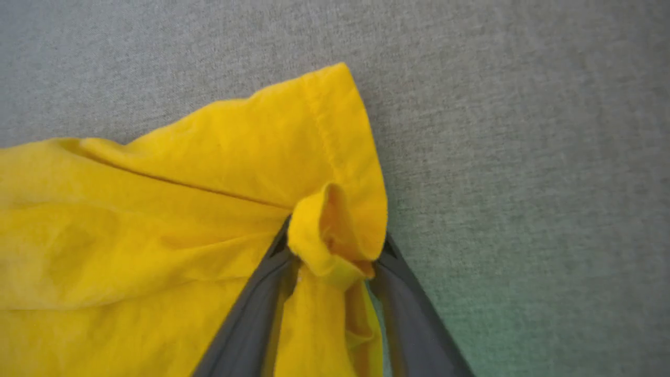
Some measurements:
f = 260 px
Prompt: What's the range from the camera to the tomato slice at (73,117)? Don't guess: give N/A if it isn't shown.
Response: N/A

Prompt: Do you have the garment in sight? Return a boolean.
Response: True

Prompt: Point (439,148): less than 16 centimeters from camera? Return a boolean.
Response: True

